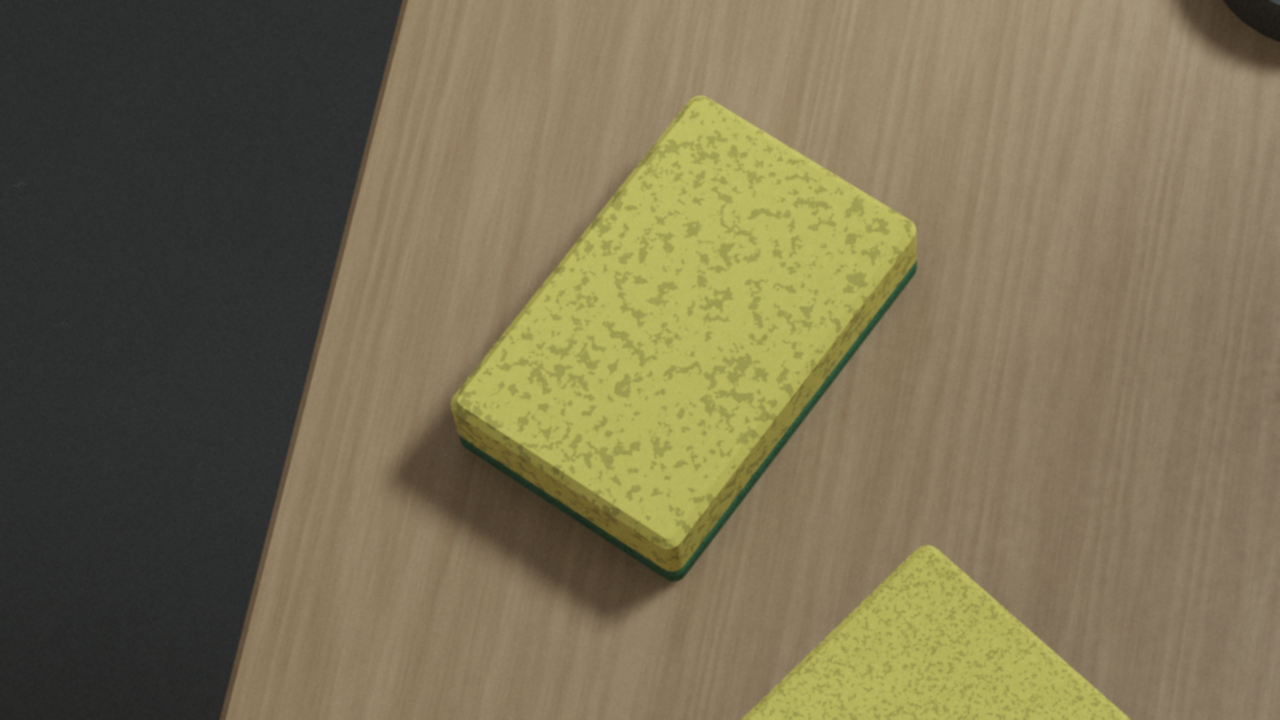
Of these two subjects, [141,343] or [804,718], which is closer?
[804,718]

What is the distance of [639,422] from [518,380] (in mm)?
33

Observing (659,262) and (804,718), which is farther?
(659,262)

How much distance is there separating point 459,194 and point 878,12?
124 mm

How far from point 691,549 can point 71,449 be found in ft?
3.384

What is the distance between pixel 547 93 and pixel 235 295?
96.4 cm

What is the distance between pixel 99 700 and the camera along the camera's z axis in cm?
193.8

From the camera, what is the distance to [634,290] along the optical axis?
1.024 metres

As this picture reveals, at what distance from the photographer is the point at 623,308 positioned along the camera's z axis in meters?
1.022

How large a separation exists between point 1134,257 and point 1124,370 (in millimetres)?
33

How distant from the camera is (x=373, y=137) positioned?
3.531 ft

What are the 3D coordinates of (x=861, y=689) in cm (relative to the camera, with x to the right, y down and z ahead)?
(5.3, 7.9, 95.8)

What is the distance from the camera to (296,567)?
3.365ft

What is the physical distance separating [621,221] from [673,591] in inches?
3.82

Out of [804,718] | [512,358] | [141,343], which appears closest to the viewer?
[804,718]

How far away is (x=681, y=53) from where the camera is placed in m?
1.080

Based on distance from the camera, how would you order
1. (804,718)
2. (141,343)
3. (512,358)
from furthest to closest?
(141,343) > (512,358) > (804,718)

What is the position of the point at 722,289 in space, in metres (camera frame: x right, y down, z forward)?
(0.021, -0.018, 1.022)

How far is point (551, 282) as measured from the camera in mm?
1026

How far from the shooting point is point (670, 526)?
996 mm

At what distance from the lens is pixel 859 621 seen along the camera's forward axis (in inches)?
37.99

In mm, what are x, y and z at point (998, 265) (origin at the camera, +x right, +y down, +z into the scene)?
(94, -25, 1047)
